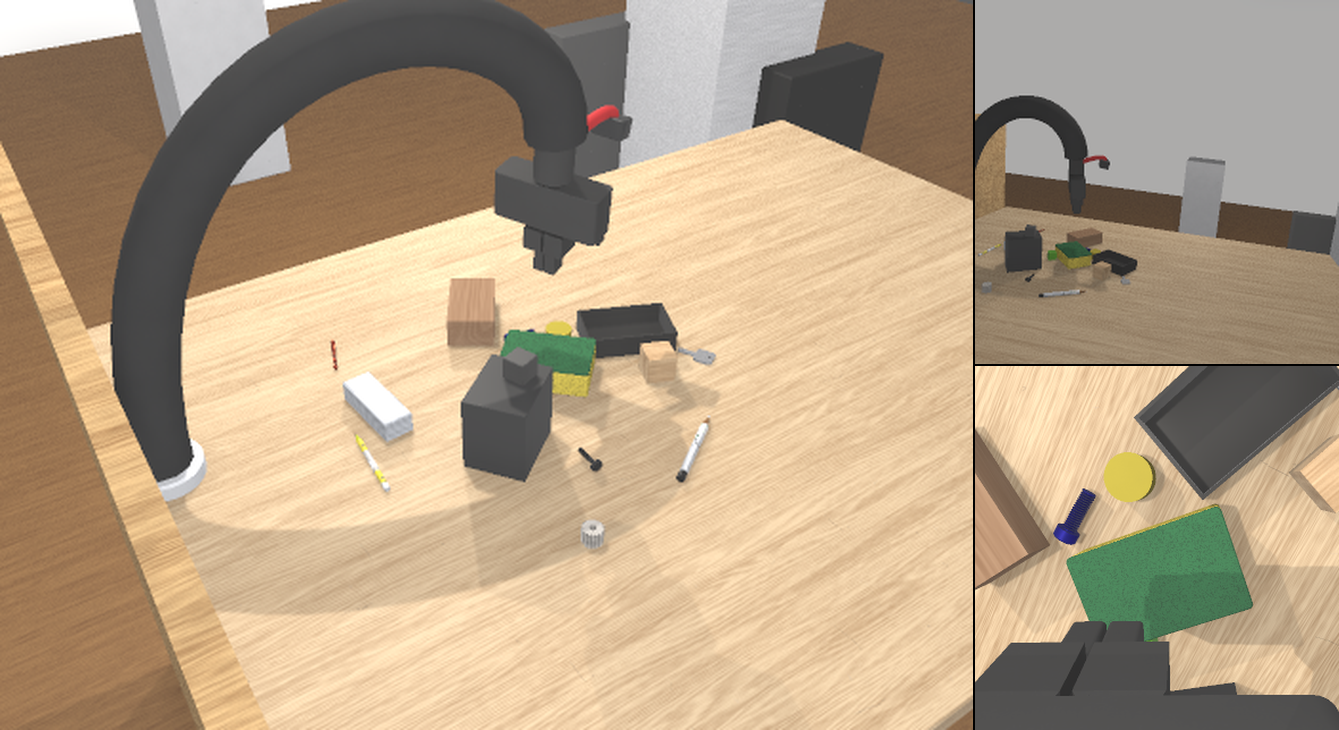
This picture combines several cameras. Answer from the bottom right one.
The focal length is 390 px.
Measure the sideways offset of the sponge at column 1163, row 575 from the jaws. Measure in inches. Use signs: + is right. 0.7
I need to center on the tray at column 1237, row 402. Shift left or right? right
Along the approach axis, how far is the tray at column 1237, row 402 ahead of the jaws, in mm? 155
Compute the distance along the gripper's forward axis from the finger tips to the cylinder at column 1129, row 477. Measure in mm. 139
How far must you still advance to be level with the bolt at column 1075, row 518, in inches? 5.8
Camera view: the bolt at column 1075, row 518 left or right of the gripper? left
